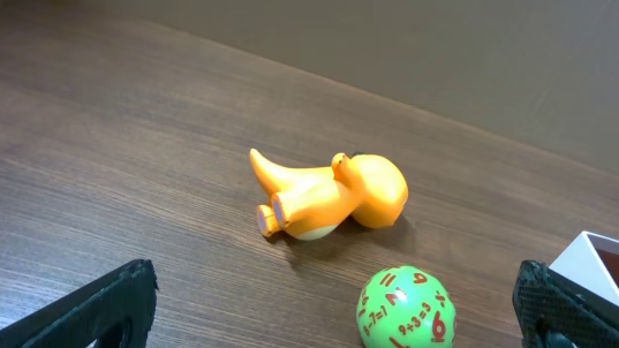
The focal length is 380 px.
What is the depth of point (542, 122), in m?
0.615
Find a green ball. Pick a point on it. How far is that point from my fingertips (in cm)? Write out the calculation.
Where the fingertips would meet: pixel (334, 278), depth ~ 9.5 cm
Green ball: pixel (407, 323), depth ~ 22.3 cm
Ahead = object depth - fingertip depth = 22.3 - 9.5 = 12.8 cm
Right of the fingertips ~ 4.2 cm
Down from the fingertips ~ 7.2 cm
Distance = sqrt(ahead**2 + right**2 + down**2) = sqrt(12.8**2 + 4.2**2 + 7.2**2) = 15.3 cm
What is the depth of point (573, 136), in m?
0.619
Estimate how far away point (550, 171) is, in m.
0.582
